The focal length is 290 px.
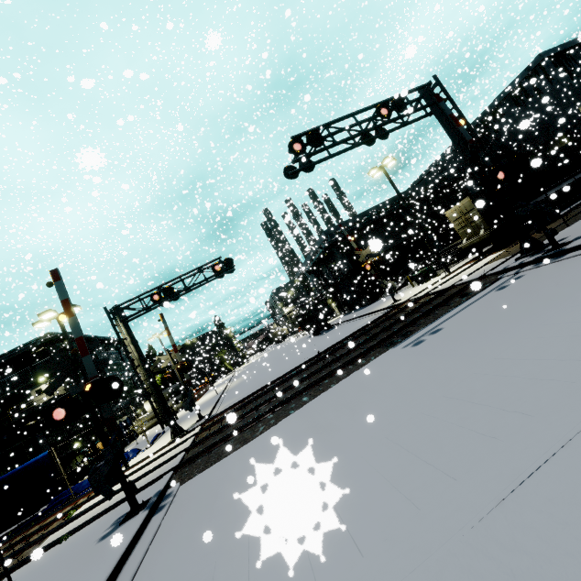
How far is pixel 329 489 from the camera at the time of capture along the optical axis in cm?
42

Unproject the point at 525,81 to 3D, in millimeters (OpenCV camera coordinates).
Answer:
(29791, -26532, 37057)

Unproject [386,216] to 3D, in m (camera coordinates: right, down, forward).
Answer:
(12.18, -9.38, 37.24)

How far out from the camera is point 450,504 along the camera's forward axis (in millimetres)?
3266

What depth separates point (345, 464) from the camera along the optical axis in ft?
17.2

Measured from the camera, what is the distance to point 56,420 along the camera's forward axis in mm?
8131

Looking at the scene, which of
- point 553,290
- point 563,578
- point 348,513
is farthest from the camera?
point 553,290

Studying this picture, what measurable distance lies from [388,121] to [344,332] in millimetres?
16860

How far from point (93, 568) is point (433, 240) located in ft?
138

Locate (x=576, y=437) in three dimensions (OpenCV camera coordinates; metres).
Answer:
(3.14, 1.61, 3.21)

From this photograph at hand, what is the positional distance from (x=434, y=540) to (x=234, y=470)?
20.5ft

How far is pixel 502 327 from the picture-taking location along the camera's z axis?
730cm

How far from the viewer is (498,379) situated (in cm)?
515

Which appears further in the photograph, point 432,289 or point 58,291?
point 432,289

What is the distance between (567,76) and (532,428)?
51542 millimetres

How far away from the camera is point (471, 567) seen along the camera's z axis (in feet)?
8.36

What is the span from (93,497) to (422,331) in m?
16.2

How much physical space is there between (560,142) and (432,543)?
161 ft

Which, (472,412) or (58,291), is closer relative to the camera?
(472,412)

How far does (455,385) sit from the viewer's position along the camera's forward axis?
577 cm

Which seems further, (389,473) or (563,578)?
(389,473)

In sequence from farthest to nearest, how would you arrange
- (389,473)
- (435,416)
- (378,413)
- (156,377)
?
1. (156,377)
2. (378,413)
3. (435,416)
4. (389,473)

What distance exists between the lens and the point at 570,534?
7.83ft
